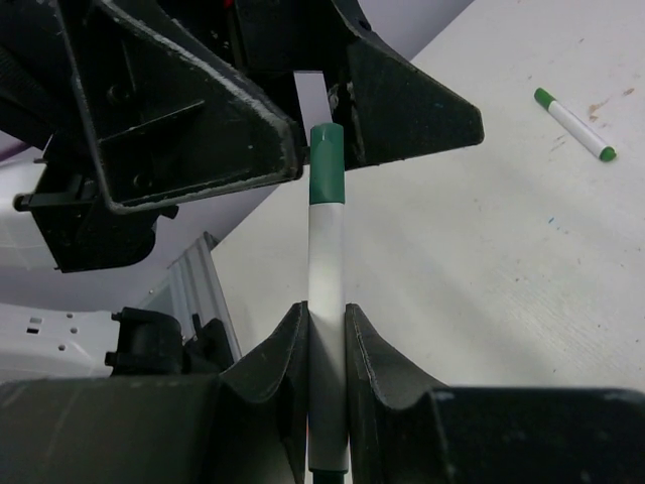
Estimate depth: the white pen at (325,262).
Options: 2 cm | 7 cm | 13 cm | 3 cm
13 cm
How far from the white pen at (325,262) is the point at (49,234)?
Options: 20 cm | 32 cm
20 cm
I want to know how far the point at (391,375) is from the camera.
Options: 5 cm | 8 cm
8 cm
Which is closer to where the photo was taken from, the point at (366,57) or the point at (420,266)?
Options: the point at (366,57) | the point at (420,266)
the point at (366,57)
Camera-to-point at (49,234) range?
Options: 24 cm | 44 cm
24 cm
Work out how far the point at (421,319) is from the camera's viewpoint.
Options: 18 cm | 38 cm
38 cm
